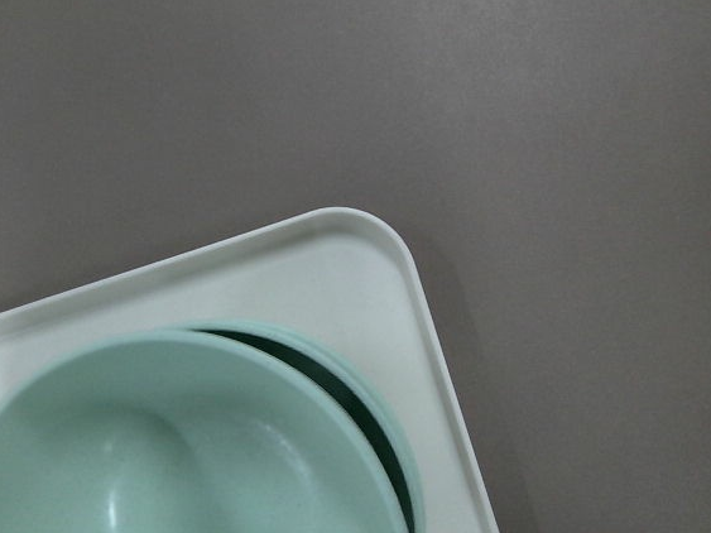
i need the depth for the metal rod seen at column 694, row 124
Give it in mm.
Not found
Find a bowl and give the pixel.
column 179, row 474
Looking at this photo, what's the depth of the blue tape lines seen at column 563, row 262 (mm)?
Not in this picture
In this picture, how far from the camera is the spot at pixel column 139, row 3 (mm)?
~274 millimeters
